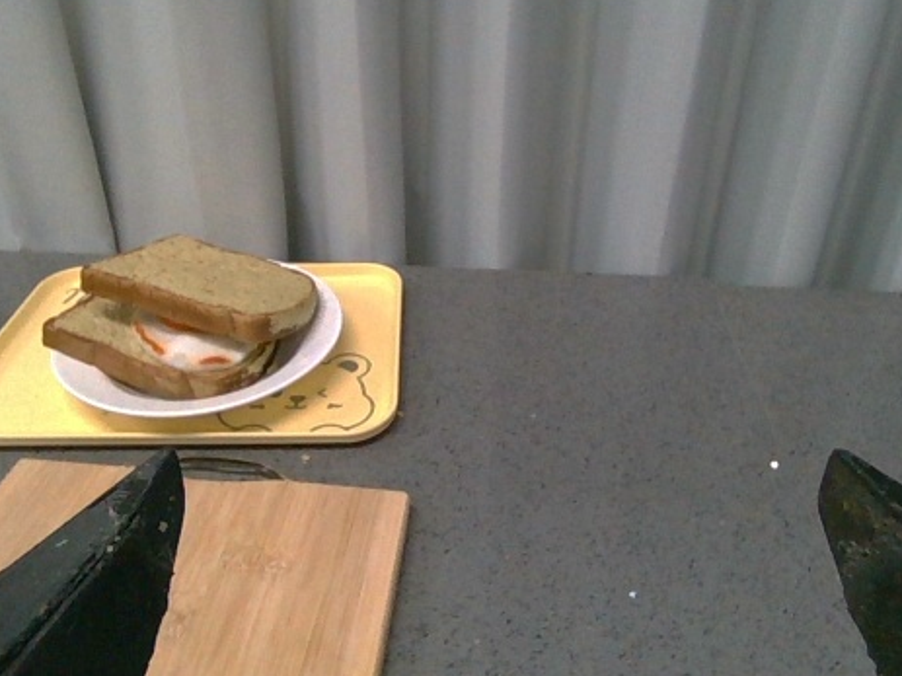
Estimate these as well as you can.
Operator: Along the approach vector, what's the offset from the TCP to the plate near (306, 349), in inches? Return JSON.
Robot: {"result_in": 14.5}
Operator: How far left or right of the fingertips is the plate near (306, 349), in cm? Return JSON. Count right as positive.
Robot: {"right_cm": -8.9}
